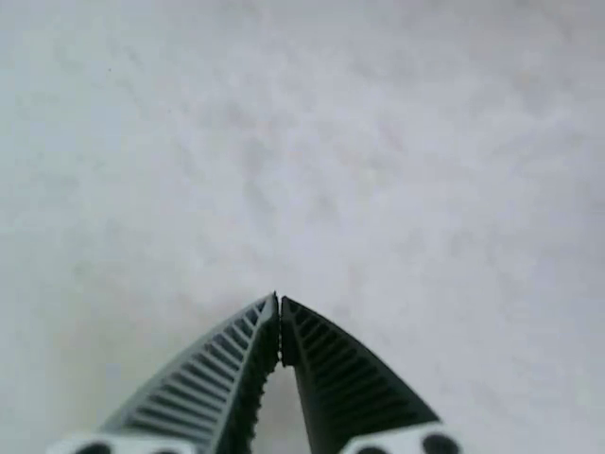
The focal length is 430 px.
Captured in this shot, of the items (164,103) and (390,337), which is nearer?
(390,337)

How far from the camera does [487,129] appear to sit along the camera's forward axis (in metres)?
0.140

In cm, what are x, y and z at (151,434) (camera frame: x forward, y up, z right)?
(8.0, -3.9, -2.8)

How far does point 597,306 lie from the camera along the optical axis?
0.125 m

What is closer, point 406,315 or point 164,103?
point 406,315

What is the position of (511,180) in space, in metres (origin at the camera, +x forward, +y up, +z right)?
(0.136, 0.015, 0.066)

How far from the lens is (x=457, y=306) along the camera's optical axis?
134 mm

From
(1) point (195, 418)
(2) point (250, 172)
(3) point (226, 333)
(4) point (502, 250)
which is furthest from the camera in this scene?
(2) point (250, 172)

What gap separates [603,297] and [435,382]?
0.055m

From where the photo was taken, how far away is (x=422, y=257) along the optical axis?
0.455 feet

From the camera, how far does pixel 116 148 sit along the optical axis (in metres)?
0.176

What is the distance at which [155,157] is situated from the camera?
171 millimetres

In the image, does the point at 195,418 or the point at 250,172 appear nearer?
the point at 195,418

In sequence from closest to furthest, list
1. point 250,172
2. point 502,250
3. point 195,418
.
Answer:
1. point 195,418
2. point 502,250
3. point 250,172

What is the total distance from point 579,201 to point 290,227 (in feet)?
0.299

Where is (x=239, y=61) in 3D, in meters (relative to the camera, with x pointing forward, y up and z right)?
(0.168, 0.065, -0.025)

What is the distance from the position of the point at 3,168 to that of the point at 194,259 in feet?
0.346

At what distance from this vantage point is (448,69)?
14.6 cm

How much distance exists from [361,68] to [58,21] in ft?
0.476

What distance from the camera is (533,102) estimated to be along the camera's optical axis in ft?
0.452

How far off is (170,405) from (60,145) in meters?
0.143

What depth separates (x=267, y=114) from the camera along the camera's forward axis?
16.1 cm

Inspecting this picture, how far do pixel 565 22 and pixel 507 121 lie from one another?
0.126 feet
